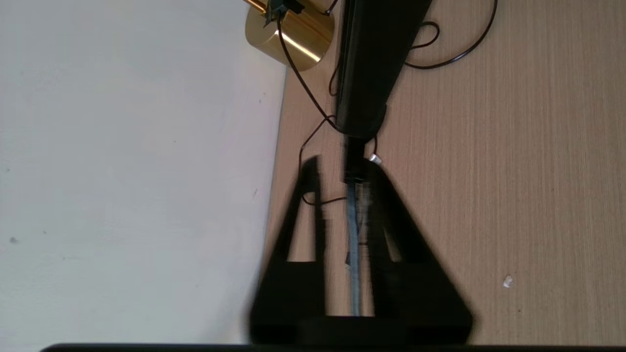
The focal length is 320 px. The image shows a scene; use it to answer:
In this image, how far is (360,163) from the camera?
0.391 ft
